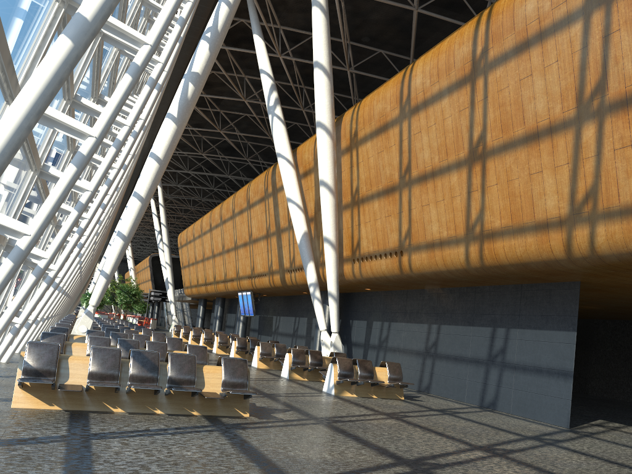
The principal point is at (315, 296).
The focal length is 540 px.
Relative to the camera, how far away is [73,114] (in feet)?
27.2

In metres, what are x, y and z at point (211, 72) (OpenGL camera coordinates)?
(-6.42, 13.73, -33.41)

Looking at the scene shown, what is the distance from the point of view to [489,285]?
13.7 metres

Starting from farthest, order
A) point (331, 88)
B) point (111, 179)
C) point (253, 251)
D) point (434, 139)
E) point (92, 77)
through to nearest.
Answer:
1. point (253, 251)
2. point (331, 88)
3. point (434, 139)
4. point (111, 179)
5. point (92, 77)

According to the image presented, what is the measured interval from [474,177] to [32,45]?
8643 millimetres

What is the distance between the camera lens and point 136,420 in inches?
282

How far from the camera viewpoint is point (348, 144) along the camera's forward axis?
16.1 meters

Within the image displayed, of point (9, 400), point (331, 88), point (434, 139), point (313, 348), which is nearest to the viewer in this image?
point (9, 400)

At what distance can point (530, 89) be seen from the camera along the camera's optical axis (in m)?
9.70

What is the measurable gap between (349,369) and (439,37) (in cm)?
2380

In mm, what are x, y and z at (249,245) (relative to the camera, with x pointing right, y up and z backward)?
(-3203, 2450, -26270)

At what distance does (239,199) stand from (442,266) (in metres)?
16.3

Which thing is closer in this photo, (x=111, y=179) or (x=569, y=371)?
(x=111, y=179)

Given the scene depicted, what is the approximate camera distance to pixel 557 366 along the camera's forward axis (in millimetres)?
11508

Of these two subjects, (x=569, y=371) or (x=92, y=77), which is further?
(x=569, y=371)

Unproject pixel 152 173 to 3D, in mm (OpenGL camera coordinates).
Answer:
(-4377, 3284, -14535)

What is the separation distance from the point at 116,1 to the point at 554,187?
8443mm

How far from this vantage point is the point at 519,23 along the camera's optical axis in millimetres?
9733

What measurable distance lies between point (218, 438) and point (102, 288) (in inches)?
375

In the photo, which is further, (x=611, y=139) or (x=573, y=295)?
(x=573, y=295)

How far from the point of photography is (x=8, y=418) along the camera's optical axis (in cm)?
649

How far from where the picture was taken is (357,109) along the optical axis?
1551 cm

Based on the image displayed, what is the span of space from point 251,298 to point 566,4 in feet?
67.7
